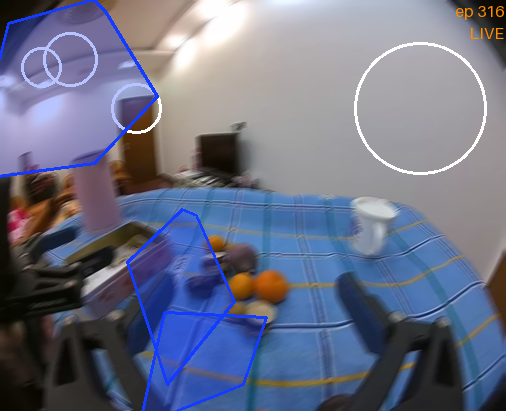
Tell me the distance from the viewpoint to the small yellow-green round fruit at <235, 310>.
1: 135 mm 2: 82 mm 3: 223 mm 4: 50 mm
3: 223 mm

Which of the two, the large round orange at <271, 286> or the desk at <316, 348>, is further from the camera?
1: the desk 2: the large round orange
2: the large round orange

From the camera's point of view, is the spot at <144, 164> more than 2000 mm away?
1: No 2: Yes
2: Yes

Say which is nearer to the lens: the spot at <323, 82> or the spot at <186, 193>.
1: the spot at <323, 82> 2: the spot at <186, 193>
2: the spot at <186, 193>

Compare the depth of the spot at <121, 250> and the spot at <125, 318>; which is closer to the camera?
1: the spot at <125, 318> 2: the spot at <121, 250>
1: the spot at <125, 318>

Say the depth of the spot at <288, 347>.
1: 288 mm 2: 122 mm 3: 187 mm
3: 187 mm

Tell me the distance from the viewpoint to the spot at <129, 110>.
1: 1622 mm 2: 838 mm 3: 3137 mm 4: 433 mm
3: 3137 mm

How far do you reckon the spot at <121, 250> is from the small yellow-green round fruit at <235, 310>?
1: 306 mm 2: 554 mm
1: 306 mm

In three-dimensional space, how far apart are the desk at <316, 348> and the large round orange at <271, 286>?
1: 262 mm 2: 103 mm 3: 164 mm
2: 103 mm

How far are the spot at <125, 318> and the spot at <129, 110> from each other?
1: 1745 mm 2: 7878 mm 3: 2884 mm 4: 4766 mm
4: 4766 mm

